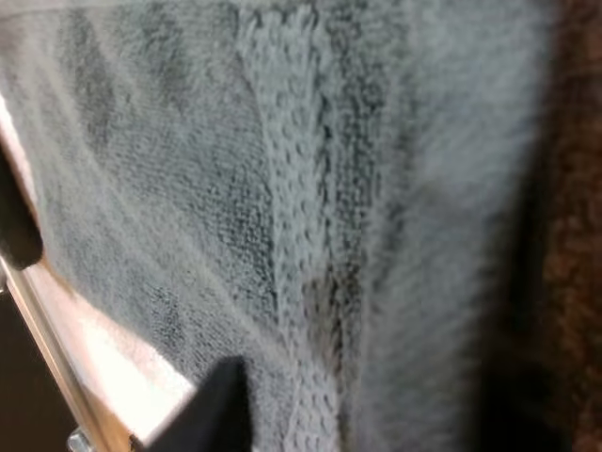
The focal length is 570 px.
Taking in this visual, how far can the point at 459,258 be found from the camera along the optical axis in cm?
9.6

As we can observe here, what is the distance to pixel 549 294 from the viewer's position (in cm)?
9.2

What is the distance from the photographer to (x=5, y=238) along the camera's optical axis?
417mm

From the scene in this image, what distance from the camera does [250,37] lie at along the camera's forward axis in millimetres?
121

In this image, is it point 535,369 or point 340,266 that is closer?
point 535,369

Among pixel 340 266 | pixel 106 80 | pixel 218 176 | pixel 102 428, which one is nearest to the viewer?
pixel 340 266

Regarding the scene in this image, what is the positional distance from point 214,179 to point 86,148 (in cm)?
9.3

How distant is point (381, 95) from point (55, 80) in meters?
0.174

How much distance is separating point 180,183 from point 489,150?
110 millimetres

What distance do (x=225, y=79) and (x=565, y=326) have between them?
0.297 feet

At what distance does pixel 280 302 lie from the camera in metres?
0.151

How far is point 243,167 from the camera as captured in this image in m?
0.144

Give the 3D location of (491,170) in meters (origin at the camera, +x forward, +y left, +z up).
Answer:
(0.088, -0.028, 0.010)

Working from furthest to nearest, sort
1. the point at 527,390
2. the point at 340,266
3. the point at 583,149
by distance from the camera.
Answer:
the point at 340,266, the point at 527,390, the point at 583,149

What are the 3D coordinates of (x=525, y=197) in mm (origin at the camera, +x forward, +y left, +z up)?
(87, -33, 6)

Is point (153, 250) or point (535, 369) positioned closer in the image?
point (535, 369)

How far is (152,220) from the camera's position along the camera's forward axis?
0.200 meters

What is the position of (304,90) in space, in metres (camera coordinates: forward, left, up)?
(0.112, 0.001, 0.028)

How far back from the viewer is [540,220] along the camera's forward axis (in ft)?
0.289

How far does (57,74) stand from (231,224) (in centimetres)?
11.4

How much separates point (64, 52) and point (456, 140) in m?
0.169

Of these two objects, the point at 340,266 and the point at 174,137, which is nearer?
the point at 340,266

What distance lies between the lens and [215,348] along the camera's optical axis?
20.3 cm
